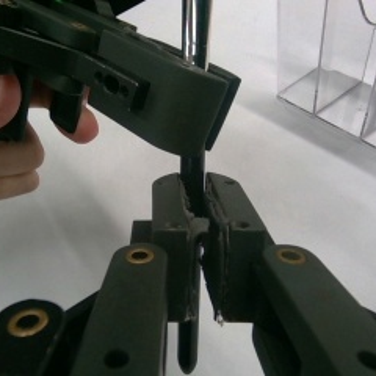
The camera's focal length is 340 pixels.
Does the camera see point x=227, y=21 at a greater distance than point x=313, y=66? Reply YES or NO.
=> YES
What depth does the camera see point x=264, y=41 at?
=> Its depth is about 0.369 m.
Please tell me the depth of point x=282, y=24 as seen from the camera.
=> I'd say 0.250 m.
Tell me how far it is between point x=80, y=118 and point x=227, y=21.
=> Around 0.309 m, point to point.
